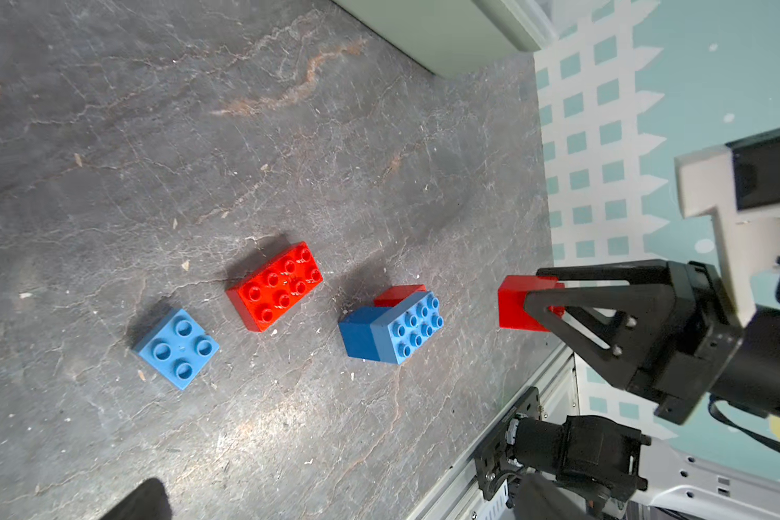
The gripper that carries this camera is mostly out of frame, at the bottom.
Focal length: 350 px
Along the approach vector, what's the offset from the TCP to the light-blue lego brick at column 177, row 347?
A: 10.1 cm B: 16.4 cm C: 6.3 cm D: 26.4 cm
A

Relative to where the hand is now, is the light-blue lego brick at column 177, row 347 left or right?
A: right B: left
B

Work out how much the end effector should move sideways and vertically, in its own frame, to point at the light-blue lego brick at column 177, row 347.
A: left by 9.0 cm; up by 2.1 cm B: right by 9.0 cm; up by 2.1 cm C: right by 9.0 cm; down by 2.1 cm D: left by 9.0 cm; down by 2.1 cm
D

